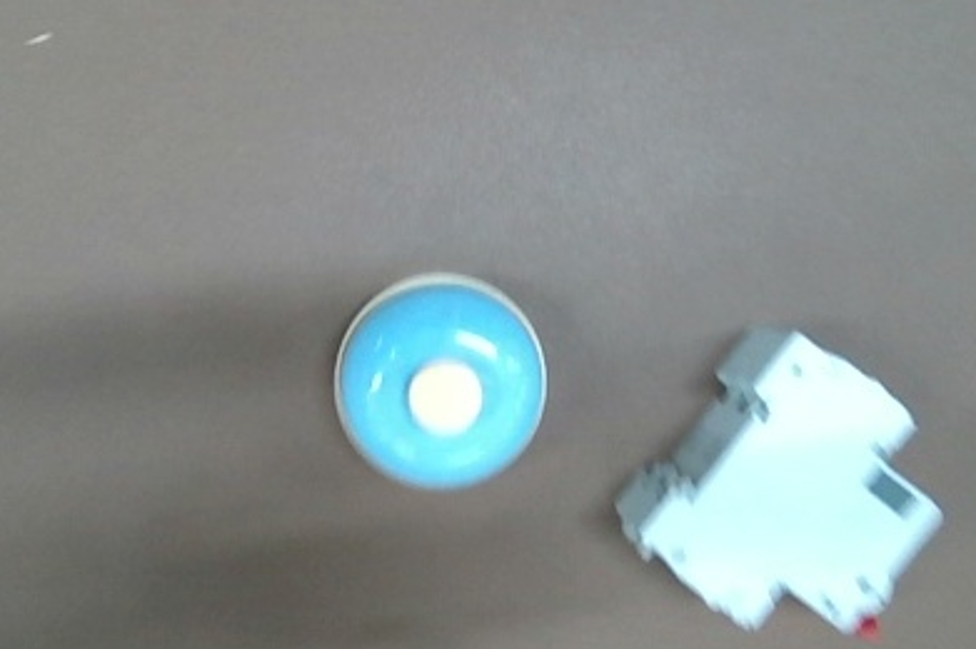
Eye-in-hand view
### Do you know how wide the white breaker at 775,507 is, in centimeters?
I'd say 6.9 cm.

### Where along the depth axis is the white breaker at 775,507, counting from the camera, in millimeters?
The white breaker at 775,507 sits about 271 mm away.

